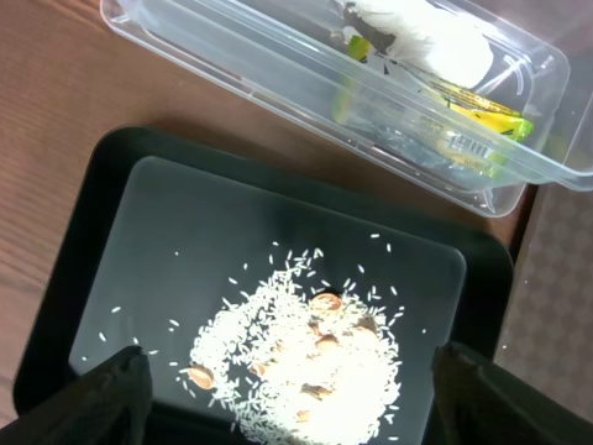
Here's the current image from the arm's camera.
Please report the distance between the lens and the surface at (251, 215). 28.1cm
Please report the distance between the lens and the surface at (407, 367). 28.2cm
Please report the distance between the lens and the surface at (206, 250). 27.6cm
